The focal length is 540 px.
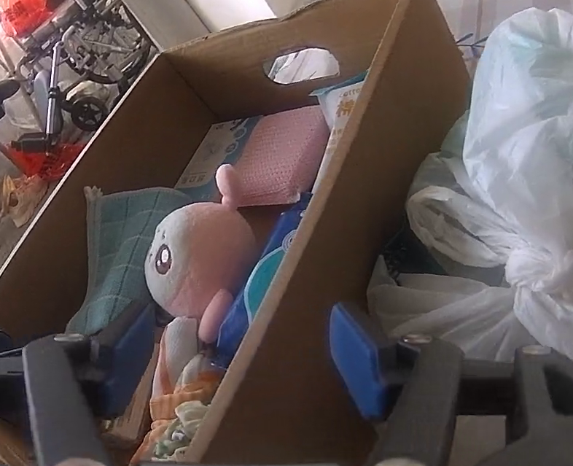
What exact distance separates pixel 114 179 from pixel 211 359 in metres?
0.214

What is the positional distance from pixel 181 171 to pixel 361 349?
0.446 meters

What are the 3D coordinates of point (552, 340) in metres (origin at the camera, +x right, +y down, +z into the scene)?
(0.104, 0.044, 0.193)

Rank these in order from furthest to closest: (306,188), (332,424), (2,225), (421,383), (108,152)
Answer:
(2,225)
(108,152)
(306,188)
(332,424)
(421,383)

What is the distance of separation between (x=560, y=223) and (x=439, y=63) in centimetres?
18.7

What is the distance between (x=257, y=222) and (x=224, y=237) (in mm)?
81

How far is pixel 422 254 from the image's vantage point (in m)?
0.273

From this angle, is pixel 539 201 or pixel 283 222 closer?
pixel 539 201

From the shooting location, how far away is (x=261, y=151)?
47.1cm

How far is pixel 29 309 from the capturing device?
1.338 feet

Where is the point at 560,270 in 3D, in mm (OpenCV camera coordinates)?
(107, 16, 194)

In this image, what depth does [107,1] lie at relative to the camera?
1796 millimetres

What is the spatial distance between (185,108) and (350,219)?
1.058ft

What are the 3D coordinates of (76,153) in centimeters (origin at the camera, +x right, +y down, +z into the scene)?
(-85.1, -31.7, 209.5)

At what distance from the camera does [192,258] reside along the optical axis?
13.93 inches

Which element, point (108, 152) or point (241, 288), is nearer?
point (241, 288)

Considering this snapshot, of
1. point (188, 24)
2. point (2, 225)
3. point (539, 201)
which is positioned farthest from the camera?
point (2, 225)

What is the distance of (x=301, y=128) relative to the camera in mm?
453

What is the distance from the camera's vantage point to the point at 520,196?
0.690ft

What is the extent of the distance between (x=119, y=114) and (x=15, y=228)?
1.836 m

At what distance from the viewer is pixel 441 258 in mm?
257

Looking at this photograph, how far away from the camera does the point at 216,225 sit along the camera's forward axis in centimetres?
36.5

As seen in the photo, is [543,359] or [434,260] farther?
[434,260]
